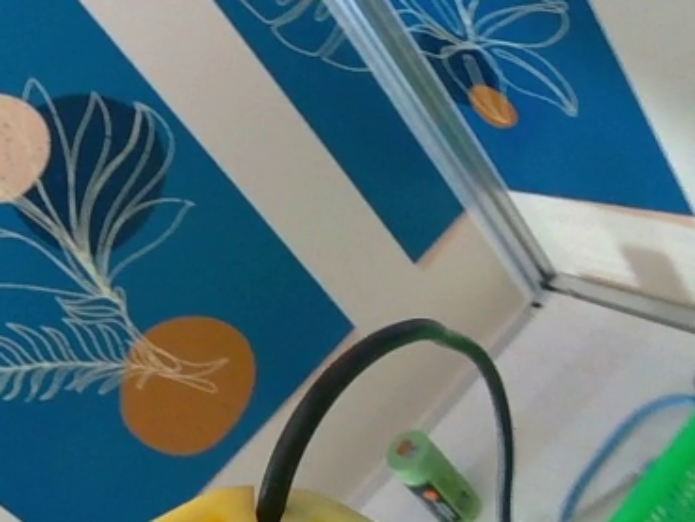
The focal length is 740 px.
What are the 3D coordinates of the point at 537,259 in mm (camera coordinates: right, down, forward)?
(244, -3, 999)

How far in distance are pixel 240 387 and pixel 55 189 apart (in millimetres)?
306

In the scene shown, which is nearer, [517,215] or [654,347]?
[654,347]

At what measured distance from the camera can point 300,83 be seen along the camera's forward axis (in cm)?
81.3

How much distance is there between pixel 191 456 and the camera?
0.829 meters

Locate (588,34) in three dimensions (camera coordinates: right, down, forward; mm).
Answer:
(199, -189, 643)

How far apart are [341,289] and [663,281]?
35.4 cm

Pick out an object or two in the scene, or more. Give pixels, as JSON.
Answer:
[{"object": "black cable", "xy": [411, 336]}]

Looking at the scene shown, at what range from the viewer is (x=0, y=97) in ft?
2.173

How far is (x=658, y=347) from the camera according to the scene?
81.0cm

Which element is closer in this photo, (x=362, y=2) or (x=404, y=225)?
(x=362, y=2)

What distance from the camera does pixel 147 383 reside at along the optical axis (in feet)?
2.583

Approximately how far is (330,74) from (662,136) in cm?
34.3

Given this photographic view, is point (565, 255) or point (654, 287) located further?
point (565, 255)

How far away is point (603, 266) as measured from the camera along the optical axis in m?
0.919

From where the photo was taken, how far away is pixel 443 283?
0.964 m

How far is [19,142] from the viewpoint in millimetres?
678

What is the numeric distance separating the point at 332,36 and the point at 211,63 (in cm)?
14.4
